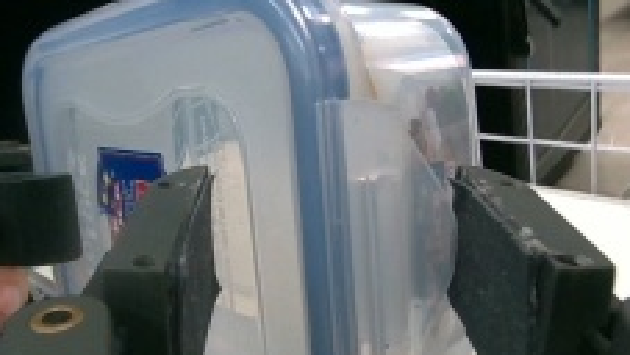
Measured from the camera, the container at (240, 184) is 4.2 in away.
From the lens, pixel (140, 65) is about 5.5 in away.
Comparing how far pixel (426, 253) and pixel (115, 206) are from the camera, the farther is pixel (115, 206).
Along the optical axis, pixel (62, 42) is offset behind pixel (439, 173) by 2.7 in.
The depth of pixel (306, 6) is 3.5 in.
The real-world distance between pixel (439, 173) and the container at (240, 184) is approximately 1.4 in.
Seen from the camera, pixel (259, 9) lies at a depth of 3.6 in.
